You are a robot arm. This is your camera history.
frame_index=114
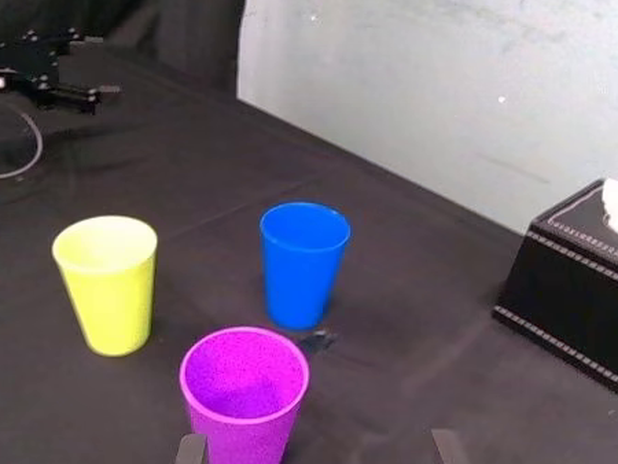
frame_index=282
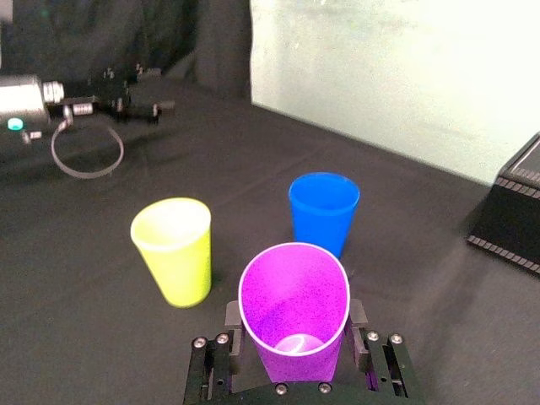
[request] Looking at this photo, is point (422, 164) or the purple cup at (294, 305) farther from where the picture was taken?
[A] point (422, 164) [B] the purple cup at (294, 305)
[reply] A
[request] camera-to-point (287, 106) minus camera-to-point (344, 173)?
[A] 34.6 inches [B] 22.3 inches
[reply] B
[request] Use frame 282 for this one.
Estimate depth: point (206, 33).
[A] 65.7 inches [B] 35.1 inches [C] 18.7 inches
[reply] B
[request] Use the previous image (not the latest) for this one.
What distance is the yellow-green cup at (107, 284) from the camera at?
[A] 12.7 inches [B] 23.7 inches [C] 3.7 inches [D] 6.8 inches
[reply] A
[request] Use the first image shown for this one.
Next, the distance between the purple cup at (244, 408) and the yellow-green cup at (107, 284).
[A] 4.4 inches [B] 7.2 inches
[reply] A
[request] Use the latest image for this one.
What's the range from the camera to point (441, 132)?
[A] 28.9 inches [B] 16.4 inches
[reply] A
